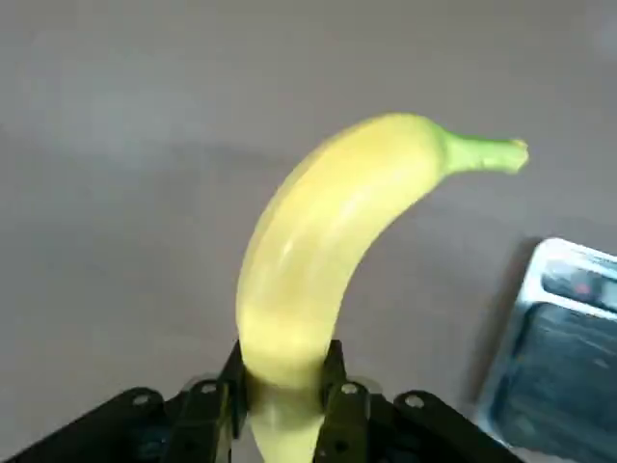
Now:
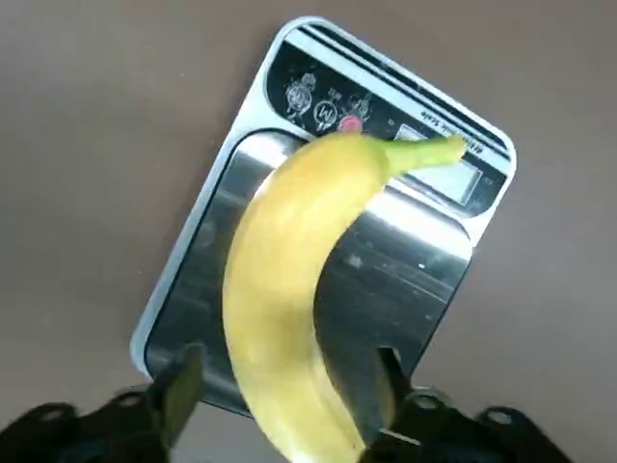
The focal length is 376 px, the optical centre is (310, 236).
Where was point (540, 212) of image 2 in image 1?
out of view
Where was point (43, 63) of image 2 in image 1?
[406, 277]
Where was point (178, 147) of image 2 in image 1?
[471, 304]
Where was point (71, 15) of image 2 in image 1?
[418, 252]
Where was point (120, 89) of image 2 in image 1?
[441, 281]
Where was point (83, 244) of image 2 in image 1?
[426, 364]
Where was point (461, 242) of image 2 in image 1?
out of view
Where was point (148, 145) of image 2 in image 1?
[456, 306]
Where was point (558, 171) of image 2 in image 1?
out of view
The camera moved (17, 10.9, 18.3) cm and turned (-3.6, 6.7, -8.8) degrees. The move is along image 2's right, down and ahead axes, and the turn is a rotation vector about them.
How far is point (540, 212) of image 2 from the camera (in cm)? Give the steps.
In image 1: out of view, so can't triangulate
Estimated depth ≈ 23.7 cm
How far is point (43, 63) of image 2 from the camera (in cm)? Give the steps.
In image 1: (406, 277)
Lens distortion: small
Corrected for the turn = (406, 277) rotated by (3.6, -6.7, 8.8) degrees = (355, 263)
Disparity in x = 355 - 43 = 312 px
Pixels from centre = 355 - 310 = 45 px
Depth = (focal length * move right - pixels from centre * move ahead) / disparity = (376 * 17 - 45 * 18.3) / 312 = (6392 - 823.5) / 312 = 5568.5 / 312 = 17.8 cm
